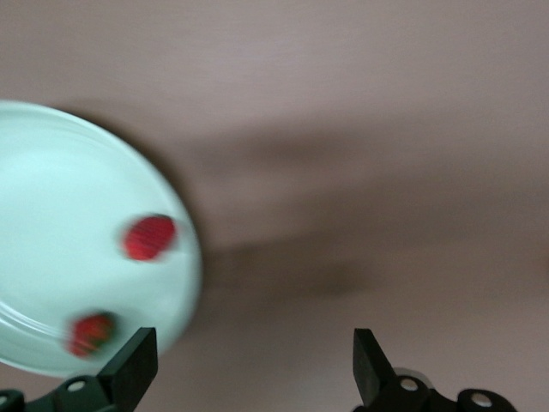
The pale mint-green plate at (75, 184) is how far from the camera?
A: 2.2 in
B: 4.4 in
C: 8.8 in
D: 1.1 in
C: 8.8 in
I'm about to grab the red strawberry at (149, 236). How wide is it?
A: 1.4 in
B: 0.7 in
A: 1.4 in
